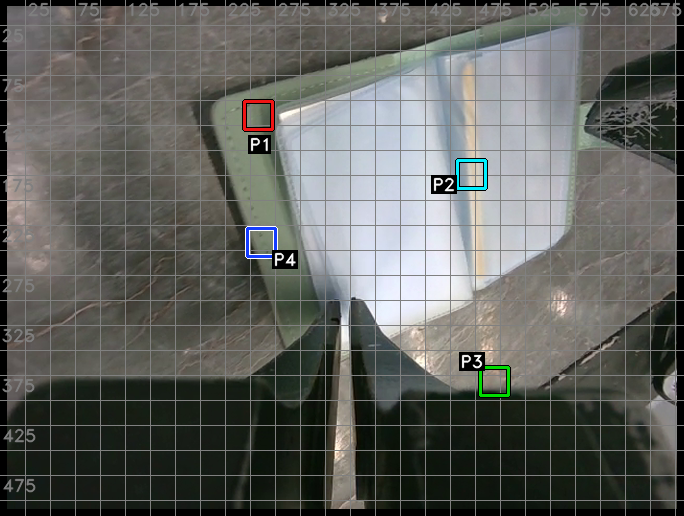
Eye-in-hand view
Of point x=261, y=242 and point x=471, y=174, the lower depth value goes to point x=261, y=242.
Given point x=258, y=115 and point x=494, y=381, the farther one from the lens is point x=494, y=381.
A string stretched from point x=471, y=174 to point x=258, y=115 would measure 83 millimeters.
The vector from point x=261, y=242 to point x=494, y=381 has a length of 168 millimeters.
